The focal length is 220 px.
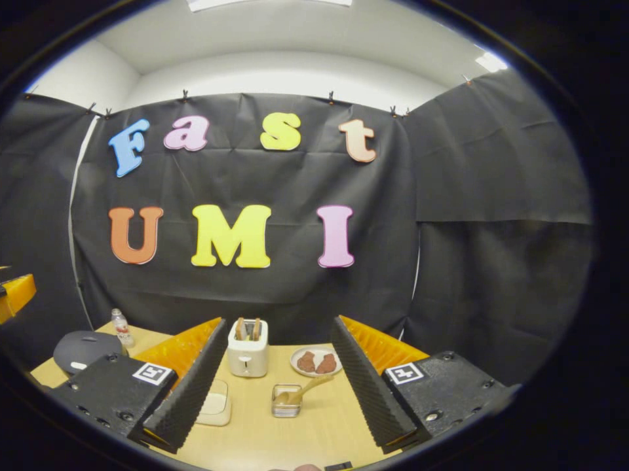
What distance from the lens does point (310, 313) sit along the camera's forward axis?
90.9 cm

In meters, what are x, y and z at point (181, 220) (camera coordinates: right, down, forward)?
(-0.579, -0.078, 0.791)

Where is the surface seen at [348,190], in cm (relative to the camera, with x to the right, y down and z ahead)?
(16.7, -23.8, 97.2)

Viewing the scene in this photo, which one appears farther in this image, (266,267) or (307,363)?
(266,267)

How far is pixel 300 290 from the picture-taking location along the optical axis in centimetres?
89.8

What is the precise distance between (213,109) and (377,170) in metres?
0.92

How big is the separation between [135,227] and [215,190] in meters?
0.44

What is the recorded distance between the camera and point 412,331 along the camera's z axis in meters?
0.93

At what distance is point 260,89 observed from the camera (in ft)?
2.94

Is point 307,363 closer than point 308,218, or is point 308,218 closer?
point 307,363

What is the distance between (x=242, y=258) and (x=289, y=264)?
20.5cm

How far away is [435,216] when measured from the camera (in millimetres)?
900

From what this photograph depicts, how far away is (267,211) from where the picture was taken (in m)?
0.91

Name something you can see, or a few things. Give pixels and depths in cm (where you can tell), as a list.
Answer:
- table [261,438]
- white box [214,404]
- holder [285,400]
- toaster [247,348]: 50.1 cm

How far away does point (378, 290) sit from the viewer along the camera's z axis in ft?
3.21

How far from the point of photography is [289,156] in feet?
3.03

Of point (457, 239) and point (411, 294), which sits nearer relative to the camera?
point (457, 239)

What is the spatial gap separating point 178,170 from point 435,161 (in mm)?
1245
